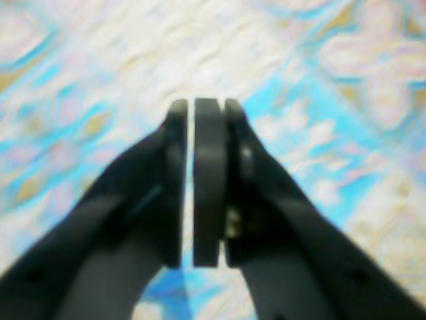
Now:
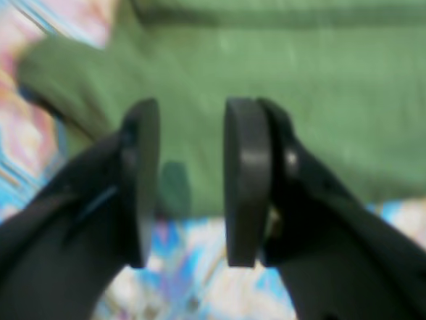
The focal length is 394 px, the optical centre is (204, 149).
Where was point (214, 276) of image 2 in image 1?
hidden
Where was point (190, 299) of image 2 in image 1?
hidden
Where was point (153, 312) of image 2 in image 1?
hidden
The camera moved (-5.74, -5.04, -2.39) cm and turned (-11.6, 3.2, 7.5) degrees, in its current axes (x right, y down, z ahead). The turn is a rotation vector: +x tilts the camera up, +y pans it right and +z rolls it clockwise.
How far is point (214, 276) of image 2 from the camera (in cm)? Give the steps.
Same point in image 1: hidden, so can't triangulate
Estimated depth ~ 21.8 cm
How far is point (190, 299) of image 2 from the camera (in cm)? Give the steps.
Same point in image 1: hidden, so can't triangulate
Estimated depth ~ 21.5 cm
